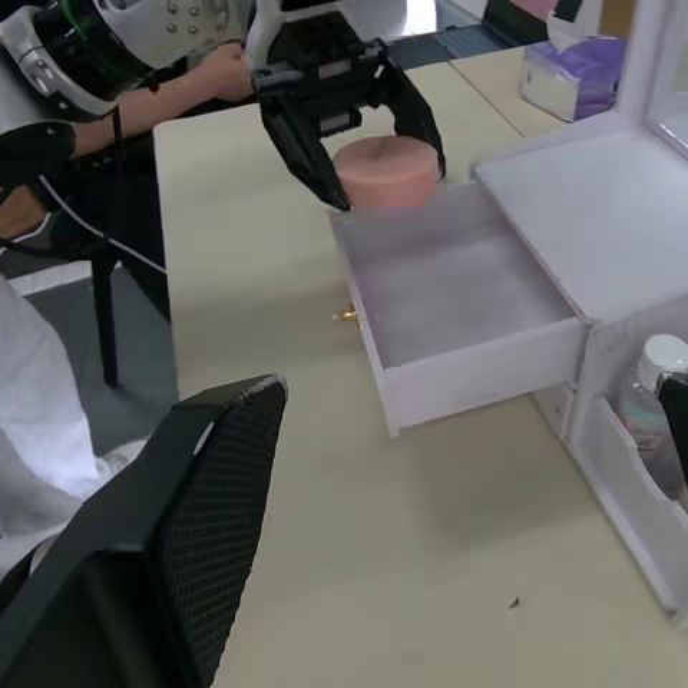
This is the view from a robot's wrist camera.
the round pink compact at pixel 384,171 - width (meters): 0.051
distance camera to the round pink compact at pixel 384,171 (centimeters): 28.5
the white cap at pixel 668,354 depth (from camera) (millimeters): 263
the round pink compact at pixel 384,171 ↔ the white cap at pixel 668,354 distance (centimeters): 16.3
